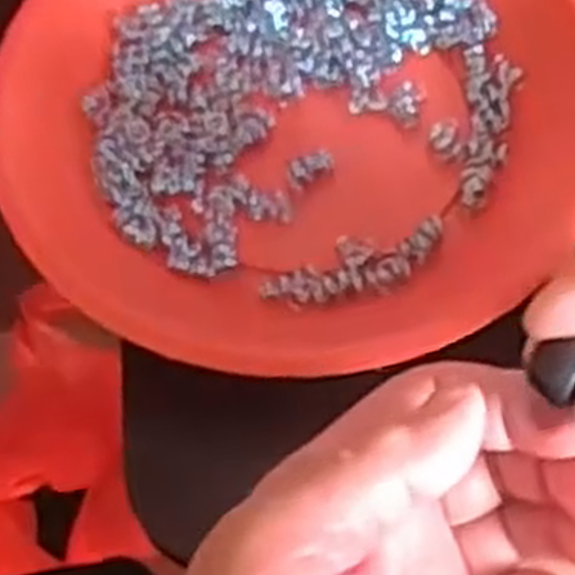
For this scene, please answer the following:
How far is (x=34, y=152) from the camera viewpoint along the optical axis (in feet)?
1.24

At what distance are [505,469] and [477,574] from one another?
0.03 m

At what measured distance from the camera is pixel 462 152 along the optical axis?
387 millimetres

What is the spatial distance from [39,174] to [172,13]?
81 mm

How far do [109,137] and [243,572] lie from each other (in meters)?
0.21

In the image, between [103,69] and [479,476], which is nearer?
[479,476]

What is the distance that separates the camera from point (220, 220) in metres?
0.38

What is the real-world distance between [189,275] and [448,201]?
0.09 meters

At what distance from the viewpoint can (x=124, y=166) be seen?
389 mm

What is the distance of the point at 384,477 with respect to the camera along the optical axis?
0.23m

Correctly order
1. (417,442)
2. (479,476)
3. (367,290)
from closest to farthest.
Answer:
(417,442), (479,476), (367,290)

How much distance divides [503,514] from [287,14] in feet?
0.68

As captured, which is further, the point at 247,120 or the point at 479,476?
the point at 247,120

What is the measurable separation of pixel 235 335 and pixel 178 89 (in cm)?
9.9

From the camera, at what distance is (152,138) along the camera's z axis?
0.39m

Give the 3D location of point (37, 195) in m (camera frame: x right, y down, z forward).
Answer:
(-0.076, -0.028, 0.369)

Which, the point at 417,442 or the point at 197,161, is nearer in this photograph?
the point at 417,442

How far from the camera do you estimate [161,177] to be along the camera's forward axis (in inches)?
15.24

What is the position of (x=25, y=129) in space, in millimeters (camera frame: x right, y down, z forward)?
(-82, -49, 383)

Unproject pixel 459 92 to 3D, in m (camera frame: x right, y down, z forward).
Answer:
(0.058, -0.065, 0.399)

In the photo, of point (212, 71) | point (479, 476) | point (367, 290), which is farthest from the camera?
point (212, 71)

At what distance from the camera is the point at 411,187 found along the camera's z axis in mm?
384

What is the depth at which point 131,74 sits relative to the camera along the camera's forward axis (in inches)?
16.00
